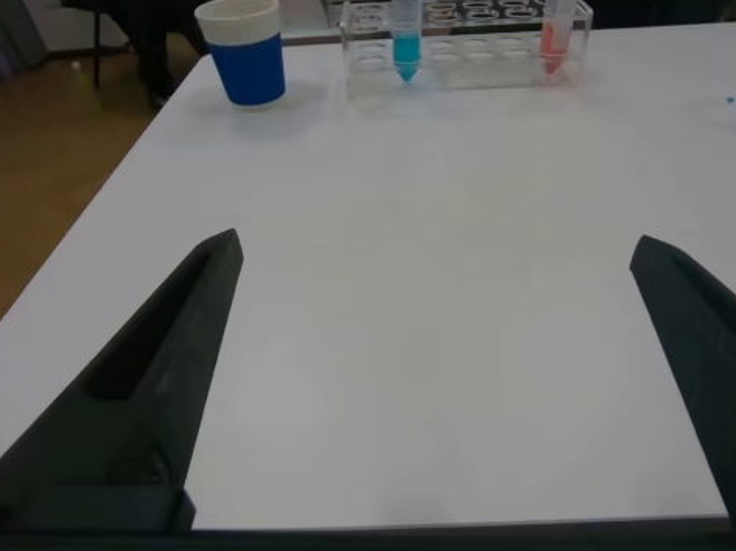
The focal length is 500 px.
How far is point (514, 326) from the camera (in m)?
0.285
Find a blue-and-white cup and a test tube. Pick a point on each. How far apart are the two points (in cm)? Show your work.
Blue-and-white cup: pixel (237, 19), depth ≈ 43.5 cm
Test tube: pixel (406, 14), depth ≈ 47.1 cm
Difference across the image ≈ 15.0 cm
Depth difference = 47.1 - 43.5 = 3.6 cm
Distance = √(difference across the image² + depth difference²) = √(15.0² + 3.6²) = 15.4 cm
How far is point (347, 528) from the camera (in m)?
0.210
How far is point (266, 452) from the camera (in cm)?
23.7
